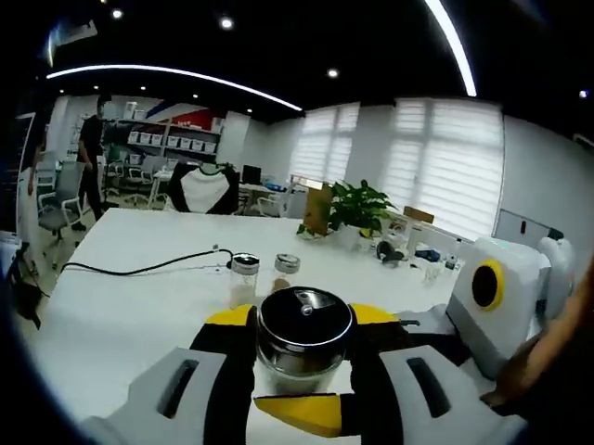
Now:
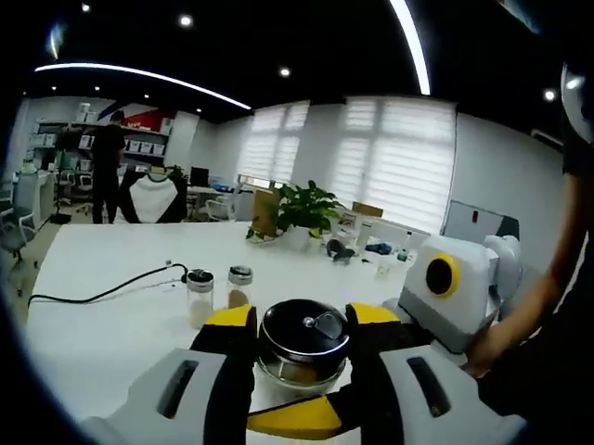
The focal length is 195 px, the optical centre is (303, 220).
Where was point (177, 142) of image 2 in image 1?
[229, 141]
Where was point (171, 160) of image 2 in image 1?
[223, 158]
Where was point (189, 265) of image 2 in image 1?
[236, 251]
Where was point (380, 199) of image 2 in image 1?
[431, 205]
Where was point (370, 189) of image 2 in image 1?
[422, 194]
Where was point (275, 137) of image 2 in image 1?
[327, 138]
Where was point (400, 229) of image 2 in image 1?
[450, 237]
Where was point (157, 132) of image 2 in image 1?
[208, 130]
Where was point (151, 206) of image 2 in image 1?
[202, 197]
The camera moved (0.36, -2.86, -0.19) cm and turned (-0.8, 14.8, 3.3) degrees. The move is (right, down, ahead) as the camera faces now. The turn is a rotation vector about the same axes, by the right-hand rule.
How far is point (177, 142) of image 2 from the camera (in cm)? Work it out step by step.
Same point in image 1: (229, 141)
Lens distortion: too large to triangulate
Estimated depth ≈ 398.3 cm
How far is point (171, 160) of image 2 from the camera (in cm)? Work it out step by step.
Same point in image 1: (223, 158)
Lens distortion: too large to triangulate
Estimated depth ≈ 395.1 cm
